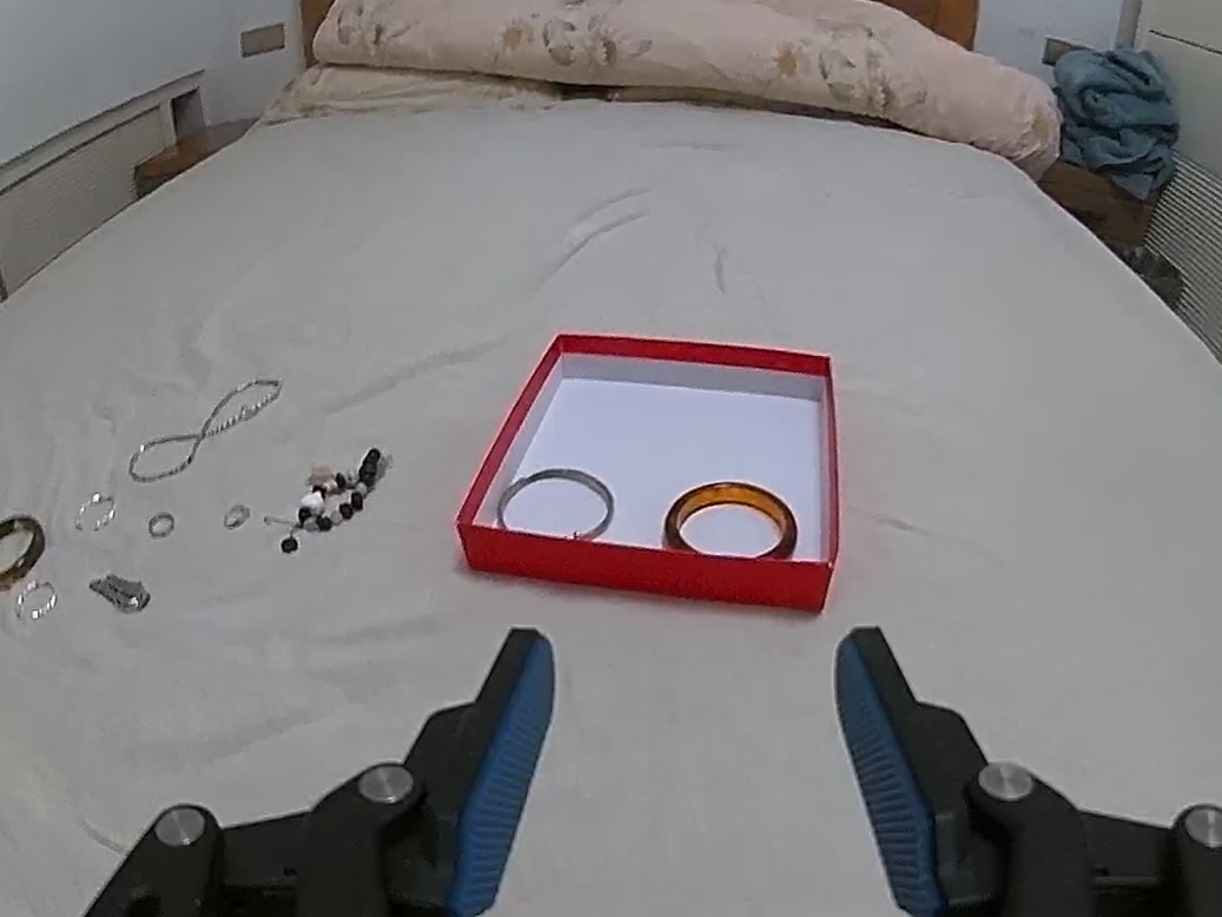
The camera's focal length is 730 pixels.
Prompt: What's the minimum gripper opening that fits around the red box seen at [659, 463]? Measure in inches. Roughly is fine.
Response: Looks like 9 in.

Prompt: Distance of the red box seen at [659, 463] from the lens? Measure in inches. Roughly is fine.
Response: Somewhere near 19 in.

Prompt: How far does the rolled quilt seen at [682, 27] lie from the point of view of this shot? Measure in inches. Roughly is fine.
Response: Around 50 in.

